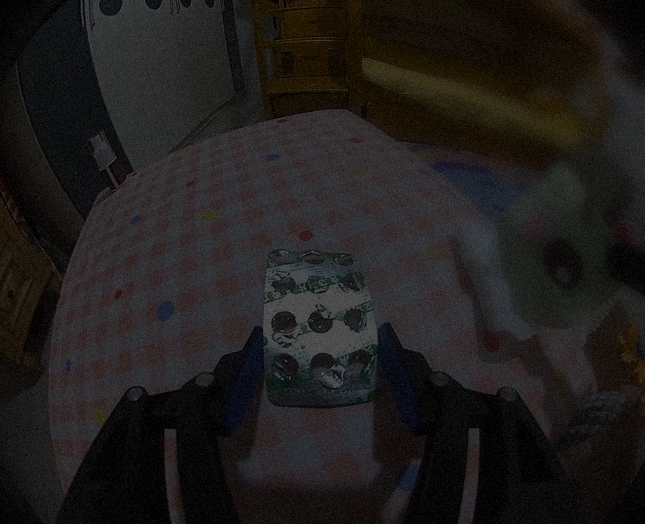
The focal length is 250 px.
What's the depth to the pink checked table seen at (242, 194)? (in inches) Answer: Seen from the camera, the pink checked table seen at (242, 194) lies at a depth of 8.2 inches.
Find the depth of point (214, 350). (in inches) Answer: The distance from the camera to point (214, 350) is 5.0 inches.
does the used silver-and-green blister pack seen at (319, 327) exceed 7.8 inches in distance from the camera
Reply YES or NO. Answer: NO
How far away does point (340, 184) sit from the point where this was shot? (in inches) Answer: Along the camera's viewing axis, point (340, 184) is 8.2 inches out.
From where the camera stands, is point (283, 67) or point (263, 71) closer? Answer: Measured from the camera, the closer of point (283, 67) and point (263, 71) is point (263, 71).
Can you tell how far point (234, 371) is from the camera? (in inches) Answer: From the viewpoint of this photo, point (234, 371) is 3.2 inches away.
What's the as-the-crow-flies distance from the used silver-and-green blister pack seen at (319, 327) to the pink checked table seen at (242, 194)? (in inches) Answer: distance from the used silver-and-green blister pack seen at (319, 327) to the pink checked table seen at (242, 194) is roughly 5.9 inches
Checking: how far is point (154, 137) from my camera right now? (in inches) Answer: From the viewpoint of this photo, point (154, 137) is 38.5 inches away.
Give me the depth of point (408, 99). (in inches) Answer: Seen from the camera, point (408, 99) lies at a depth of 37.3 inches.
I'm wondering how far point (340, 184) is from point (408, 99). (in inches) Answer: Point (408, 99) and point (340, 184) sit about 45.0 inches from each other.
